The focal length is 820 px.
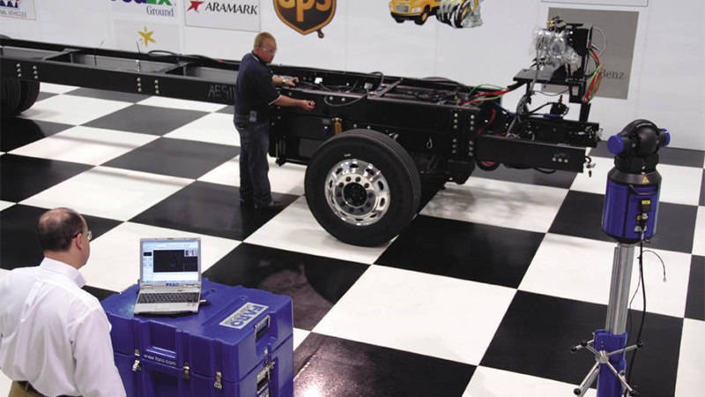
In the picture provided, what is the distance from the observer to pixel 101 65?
754cm

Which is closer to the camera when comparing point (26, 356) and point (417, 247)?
point (26, 356)

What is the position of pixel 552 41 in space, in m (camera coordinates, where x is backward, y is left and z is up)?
(-5.46, -1.33, 1.04)

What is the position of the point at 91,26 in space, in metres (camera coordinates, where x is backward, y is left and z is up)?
(-10.41, 3.31, 2.17)

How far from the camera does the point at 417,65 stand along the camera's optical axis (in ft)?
29.0

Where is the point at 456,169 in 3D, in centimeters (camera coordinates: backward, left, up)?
(-577, -73, 20)

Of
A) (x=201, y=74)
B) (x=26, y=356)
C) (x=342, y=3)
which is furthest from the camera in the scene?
(x=342, y=3)

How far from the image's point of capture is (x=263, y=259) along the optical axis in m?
5.50

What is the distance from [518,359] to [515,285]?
89 cm

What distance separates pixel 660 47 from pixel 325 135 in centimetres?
375

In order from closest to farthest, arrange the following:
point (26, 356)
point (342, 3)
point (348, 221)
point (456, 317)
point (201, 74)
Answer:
point (26, 356), point (456, 317), point (348, 221), point (201, 74), point (342, 3)

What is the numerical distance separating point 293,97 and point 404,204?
130cm

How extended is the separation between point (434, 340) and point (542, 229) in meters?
1.88

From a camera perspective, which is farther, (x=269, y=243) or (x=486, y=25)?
(x=486, y=25)

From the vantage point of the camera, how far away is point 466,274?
532cm

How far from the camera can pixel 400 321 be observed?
4727mm

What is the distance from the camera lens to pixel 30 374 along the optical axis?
2.78 metres

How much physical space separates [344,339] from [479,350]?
29.1 inches

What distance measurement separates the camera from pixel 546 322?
15.6 feet

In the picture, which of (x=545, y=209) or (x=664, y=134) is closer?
(x=664, y=134)

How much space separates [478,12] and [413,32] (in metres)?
0.73

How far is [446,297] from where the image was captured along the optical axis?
16.4 feet

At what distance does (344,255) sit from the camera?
18.3 feet
